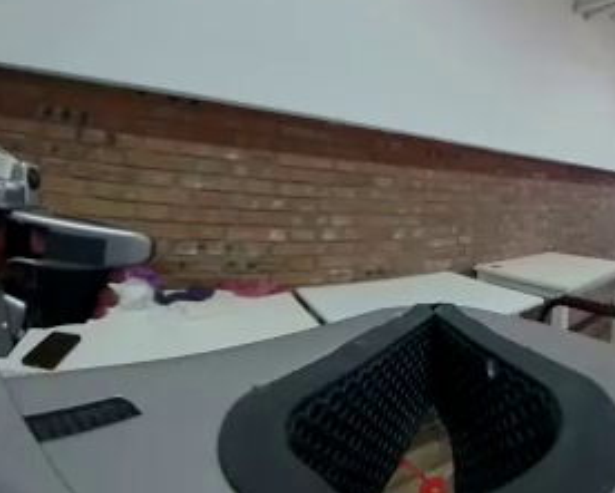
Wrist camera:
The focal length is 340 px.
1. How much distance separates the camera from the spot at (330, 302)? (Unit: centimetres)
About 129.3 centimetres.
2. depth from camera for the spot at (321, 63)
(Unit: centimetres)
About 118.9 centimetres.
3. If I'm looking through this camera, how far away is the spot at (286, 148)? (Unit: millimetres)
About 1352 millimetres.
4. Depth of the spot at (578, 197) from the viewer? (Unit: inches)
About 82.5 inches.
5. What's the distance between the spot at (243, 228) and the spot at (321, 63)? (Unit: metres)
About 0.699 metres.
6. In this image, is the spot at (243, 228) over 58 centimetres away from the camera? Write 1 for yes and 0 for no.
1
